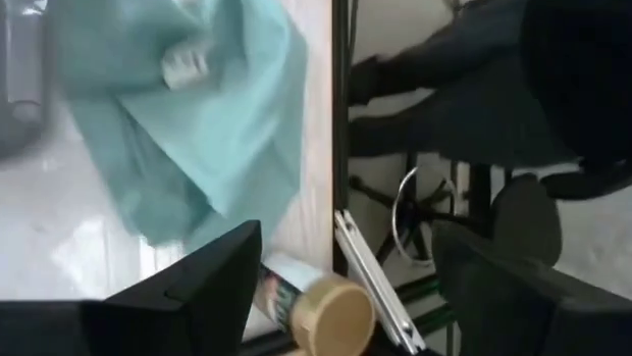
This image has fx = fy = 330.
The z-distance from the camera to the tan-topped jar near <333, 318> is 23.1 cm.
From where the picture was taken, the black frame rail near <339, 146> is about 36.0 cm away.
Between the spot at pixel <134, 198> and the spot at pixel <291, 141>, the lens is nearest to the spot at pixel <134, 198>.
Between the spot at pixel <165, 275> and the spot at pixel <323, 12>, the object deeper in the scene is the spot at pixel <323, 12>.
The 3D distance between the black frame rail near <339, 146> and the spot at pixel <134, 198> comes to 20.4 cm.
